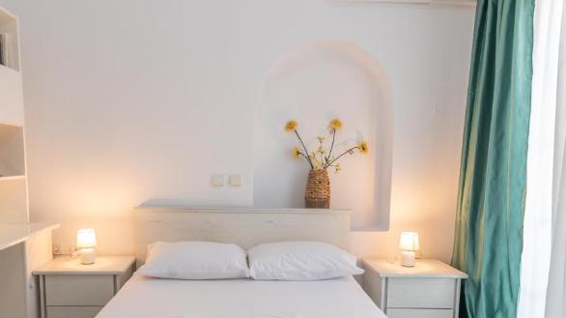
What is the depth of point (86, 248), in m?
2.703
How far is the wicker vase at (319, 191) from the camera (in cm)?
291.0
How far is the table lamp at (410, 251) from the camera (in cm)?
275.0
